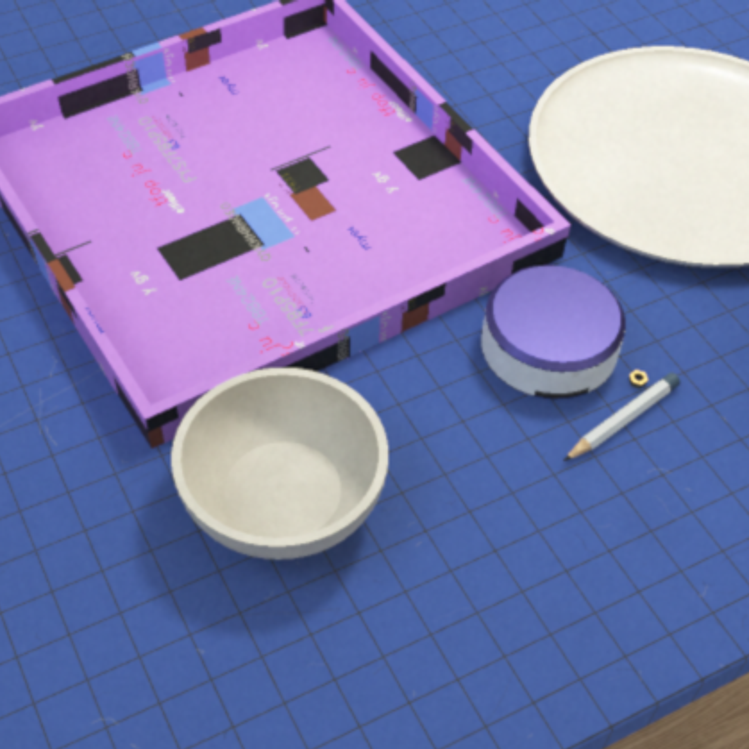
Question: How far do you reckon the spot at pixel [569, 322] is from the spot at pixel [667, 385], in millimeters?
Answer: 72 mm.

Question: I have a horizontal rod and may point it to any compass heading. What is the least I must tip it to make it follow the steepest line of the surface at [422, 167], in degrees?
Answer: 0 deg.

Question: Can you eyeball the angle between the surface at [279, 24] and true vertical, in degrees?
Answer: 0 deg.

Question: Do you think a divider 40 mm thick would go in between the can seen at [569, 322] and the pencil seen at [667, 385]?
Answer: No.

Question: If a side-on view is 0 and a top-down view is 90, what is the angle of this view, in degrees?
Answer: 52 deg.

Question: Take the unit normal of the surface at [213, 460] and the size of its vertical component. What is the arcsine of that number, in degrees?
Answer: 45 deg.

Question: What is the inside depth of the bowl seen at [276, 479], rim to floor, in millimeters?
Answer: 37 mm.

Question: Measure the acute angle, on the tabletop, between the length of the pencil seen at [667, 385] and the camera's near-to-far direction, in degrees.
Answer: 48 deg.

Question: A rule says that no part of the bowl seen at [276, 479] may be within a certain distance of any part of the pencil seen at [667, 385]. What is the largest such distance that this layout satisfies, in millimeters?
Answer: 110 mm.

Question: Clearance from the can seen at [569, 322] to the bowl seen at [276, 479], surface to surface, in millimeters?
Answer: 97 mm.

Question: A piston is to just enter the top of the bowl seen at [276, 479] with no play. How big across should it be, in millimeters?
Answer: 107 mm.

